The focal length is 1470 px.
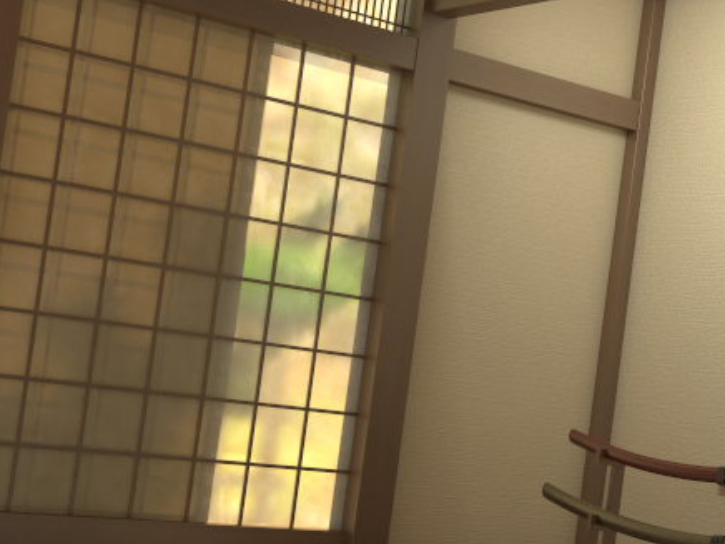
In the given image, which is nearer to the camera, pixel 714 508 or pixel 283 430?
pixel 283 430

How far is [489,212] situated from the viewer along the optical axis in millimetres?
6736

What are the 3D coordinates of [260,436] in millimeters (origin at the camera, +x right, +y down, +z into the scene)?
(-425, 682, 6084)

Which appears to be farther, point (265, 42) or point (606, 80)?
point (606, 80)

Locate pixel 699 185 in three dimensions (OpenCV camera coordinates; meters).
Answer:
(1.55, -0.40, 6.90)

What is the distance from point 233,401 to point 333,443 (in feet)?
1.77

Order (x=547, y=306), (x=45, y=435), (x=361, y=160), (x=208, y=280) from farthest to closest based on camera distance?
(x=547, y=306), (x=361, y=160), (x=208, y=280), (x=45, y=435)

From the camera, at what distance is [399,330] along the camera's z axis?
6368mm

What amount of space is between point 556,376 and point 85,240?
2494 millimetres

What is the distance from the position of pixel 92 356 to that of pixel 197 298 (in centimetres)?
51

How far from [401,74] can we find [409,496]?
73.0 inches

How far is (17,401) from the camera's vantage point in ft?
17.9

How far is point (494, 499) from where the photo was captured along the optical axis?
6.80m

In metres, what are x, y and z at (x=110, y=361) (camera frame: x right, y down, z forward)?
(-0.98, 0.35, 5.68)

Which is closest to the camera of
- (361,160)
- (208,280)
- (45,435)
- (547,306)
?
(45,435)

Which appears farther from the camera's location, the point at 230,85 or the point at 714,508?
the point at 714,508

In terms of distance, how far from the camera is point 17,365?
215 inches

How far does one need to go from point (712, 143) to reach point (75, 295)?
10.1 feet

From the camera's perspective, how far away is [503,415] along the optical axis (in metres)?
6.82

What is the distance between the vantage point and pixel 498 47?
6733mm

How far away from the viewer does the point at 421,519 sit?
6563mm

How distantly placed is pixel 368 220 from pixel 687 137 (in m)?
1.67

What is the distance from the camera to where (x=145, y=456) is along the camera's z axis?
577 centimetres
